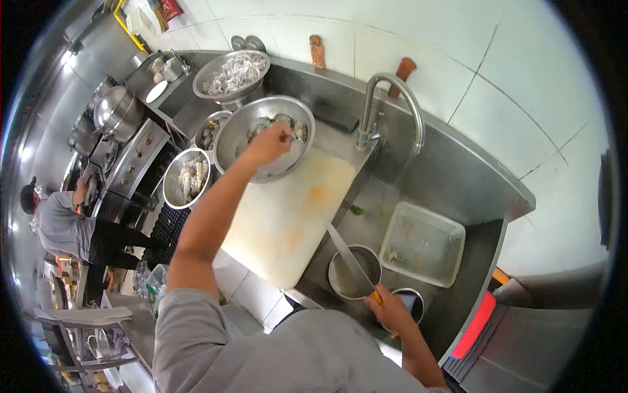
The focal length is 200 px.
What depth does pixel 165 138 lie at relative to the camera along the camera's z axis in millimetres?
1281

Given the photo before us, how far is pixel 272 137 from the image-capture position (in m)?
0.378

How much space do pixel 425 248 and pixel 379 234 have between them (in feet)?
0.715

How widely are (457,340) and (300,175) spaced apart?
0.709 m

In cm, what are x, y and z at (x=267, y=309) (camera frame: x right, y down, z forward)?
(-28.4, 78.6, 126.2)

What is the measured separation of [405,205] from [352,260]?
468mm

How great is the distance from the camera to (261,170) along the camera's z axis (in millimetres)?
547

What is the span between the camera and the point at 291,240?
20.63 inches

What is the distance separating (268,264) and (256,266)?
0.113 ft

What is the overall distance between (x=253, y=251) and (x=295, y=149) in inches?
12.22

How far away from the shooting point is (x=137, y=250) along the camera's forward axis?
158.7 cm

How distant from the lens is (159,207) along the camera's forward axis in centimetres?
160.5

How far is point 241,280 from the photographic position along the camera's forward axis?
1.278 meters

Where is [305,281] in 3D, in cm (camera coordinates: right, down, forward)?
(-1.0, 34.5, 80.1)

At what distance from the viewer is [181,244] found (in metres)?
0.277

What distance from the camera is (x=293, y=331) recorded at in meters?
0.321

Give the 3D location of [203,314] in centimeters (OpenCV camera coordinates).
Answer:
(-12.9, 14.3, 19.5)

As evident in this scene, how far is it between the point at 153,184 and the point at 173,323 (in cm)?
190.2
